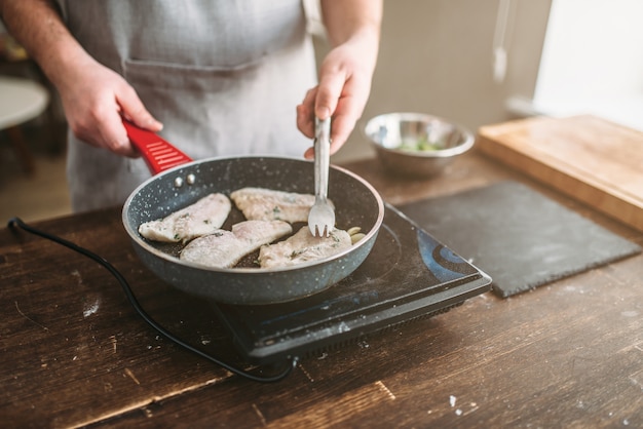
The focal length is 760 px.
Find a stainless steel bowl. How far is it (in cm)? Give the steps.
Location: (416, 143)
Edges: (366, 135), (470, 147)
Span in pixels = sqrt((470 - 366)^2 + (147 - 135)^2) = 105 px
Physical span: about 16.7 cm
Depth = focal length * physical span / span in pixels = 760 * 16.7 / 105 = 120.9 cm
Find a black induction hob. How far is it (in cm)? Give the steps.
Location: (360, 297)
Edges: (236, 344), (462, 258)
Span in pixels = sqrt((462 - 236)^2 + (344 - 258)^2) = 242 px
Physical span: about 23.6 cm
Depth = focal length * physical span / span in pixels = 760 * 23.6 / 242 = 74.1 cm
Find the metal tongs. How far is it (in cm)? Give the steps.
Location: (322, 183)
Edges: (320, 236), (323, 120)
Span in pixels = sqrt((323 - 320)^2 + (236 - 120)^2) = 116 px
Physical span: about 12.7 cm
Depth = focal length * physical span / span in pixels = 760 * 12.7 / 116 = 83.2 cm
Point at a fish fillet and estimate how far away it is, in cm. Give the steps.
Location: (233, 242)
Edges: (181, 259), (290, 225)
Span in pixels = sqrt((290 - 181)^2 + (259 - 225)^2) = 114 px
Physical span: about 12.0 cm
Depth = focal length * physical span / span in pixels = 760 * 12.0 / 114 = 80.0 cm
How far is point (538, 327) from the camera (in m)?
0.791
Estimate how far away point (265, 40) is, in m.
1.078
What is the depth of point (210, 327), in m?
0.773
